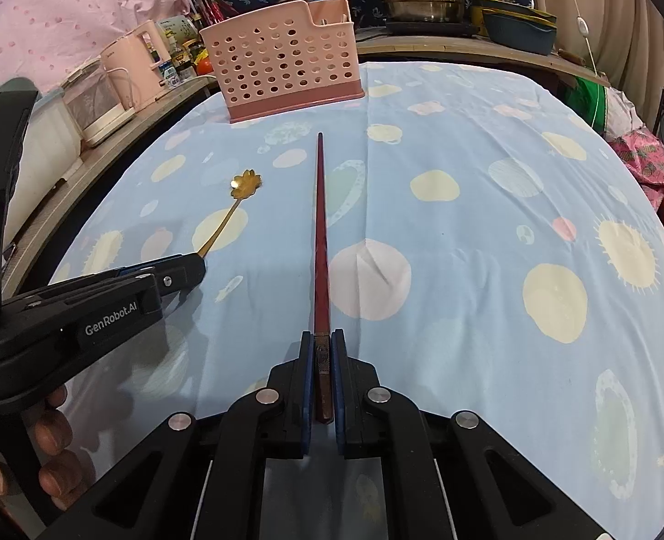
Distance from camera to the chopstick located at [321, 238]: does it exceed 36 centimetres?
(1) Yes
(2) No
(2) No
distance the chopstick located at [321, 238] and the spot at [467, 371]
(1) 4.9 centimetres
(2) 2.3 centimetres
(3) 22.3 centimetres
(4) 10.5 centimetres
(4) 10.5 centimetres
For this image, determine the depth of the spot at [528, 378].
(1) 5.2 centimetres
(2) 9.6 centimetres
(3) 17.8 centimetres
(2) 9.6 centimetres
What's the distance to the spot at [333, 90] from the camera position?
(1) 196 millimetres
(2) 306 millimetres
(2) 306 millimetres
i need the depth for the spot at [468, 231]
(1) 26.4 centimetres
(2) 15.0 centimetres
(2) 15.0 centimetres
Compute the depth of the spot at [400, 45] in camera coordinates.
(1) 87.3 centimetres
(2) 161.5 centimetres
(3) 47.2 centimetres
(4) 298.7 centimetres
(3) 47.2 centimetres
